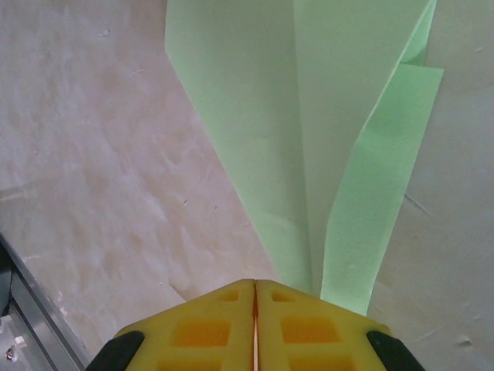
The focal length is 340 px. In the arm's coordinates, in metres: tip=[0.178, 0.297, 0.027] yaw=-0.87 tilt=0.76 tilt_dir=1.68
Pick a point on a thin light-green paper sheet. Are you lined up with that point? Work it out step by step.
Thin light-green paper sheet: at (287, 50)
Where the gripper would land, going straight down: (292, 276)
Offset right in the image: about -0.001 m
Offset up in the image: about 0.072 m
Image right, in the arm's axes = (cos(yaw), sin(yaw)) = (cos(-0.87), sin(-0.87)) = (0.645, -0.764)
Image up, in the arm's axes = (-sin(yaw), cos(yaw)) = (0.764, 0.645)
Move = offset right * image right + offset up * image up = -0.001 * (0.645, -0.764) + 0.072 * (0.764, 0.645) = (0.054, 0.047) m
Goal = tip + move = (0.178, 0.297) + (0.054, 0.047) = (0.232, 0.344) m
Distance to move = sqrt(0.054^2 + 0.047^2) = 0.072 m
Lined up (within 0.02 m)? 0.072 >= 0.02, so no
